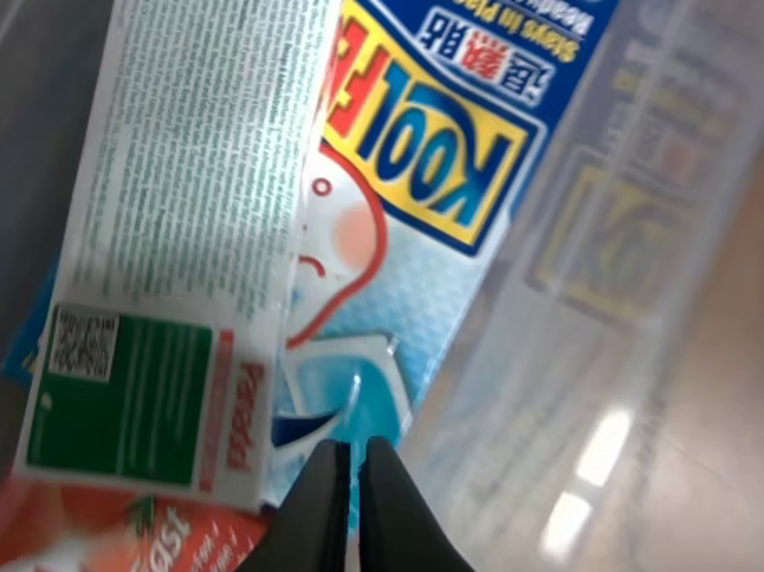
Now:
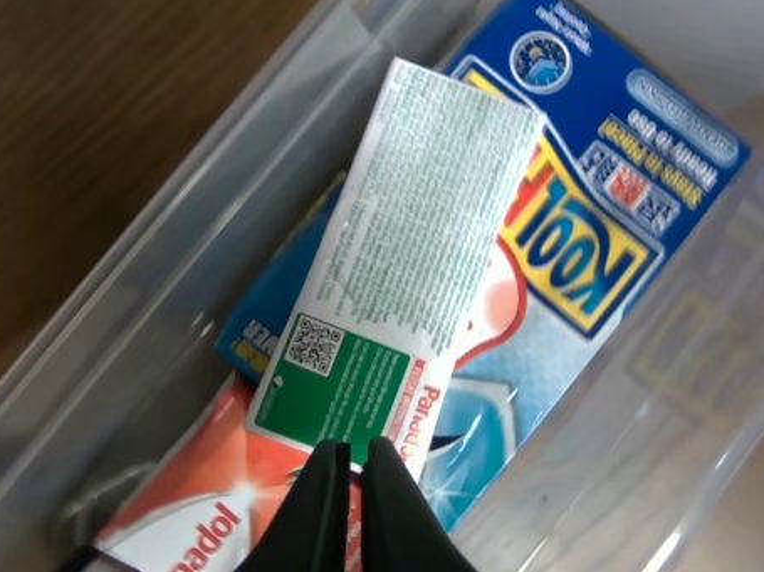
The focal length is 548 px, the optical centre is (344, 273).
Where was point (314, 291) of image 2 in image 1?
[70, 270]
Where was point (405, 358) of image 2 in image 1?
[206, 333]
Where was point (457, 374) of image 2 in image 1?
[316, 337]
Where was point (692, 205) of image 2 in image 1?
[568, 62]
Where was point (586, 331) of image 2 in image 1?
[469, 245]
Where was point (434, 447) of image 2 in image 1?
[300, 434]
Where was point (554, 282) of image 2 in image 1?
[416, 194]
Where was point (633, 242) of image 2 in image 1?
[505, 122]
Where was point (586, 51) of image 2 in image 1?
out of view
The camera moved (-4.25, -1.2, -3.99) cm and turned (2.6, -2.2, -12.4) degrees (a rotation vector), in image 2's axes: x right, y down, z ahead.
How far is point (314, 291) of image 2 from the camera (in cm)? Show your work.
Same point in image 1: (70, 270)
Lens distortion: small
Without the rotation = (70, 270) rotated by (-2.6, 2.2, 12.4) degrees = (100, 239)
Shift in x = 100 - 314 = -214 px
Pixels from centre = 100 - 344 = -244 px
Depth = (focal length · move right - pixels from centre · move ahead) / shift = (548 · (-4.25) - (-244) · (-3.99)) / (-214) = (-2329 - 973.56) / (-214) = -3302.56 / (-214) = 15.4 cm
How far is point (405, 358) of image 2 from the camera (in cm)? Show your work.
Same point in image 1: (206, 333)
Lens distortion: small
Without the rotation = (206, 333) rotated by (-2.6, 2.2, 12.4) degrees = (215, 329)
Shift in x = 215 - 405 = -190 px
Pixels from centre = 215 - 344 = -129 px
Depth = (focal length · move right - pixels from centre · move ahead) / shift = (548 · (-4.25) - (-129) · (-3.99)) / (-190) = (-2329 - 514.71) / (-190) = -2843.71 / (-190) = 15.0 cm
